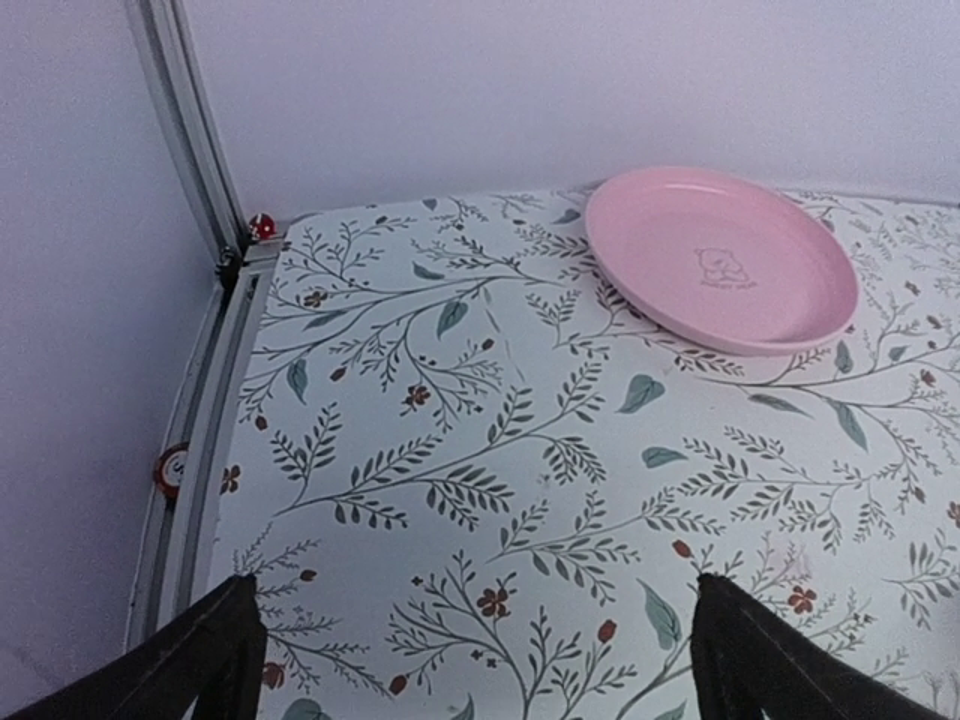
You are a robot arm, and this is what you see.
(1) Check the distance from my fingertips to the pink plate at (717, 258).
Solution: 12.3 inches.
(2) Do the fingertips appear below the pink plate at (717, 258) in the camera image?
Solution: Yes.
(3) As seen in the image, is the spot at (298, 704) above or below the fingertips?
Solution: Below.
